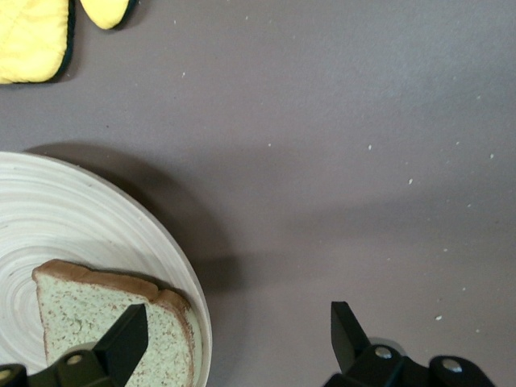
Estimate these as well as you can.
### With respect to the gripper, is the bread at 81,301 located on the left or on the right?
left

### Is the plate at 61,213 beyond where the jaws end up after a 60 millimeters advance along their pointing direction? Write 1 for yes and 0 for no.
1

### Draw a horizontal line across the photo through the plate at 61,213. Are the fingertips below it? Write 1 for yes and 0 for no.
1

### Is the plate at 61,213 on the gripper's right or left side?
left

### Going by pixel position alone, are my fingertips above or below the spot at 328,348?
above

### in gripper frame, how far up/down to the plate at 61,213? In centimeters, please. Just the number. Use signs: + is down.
-3.5

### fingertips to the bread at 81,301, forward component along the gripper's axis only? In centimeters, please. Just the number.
8.3

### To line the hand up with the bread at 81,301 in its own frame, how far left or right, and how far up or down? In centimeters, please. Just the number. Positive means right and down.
-13.2, 3.6

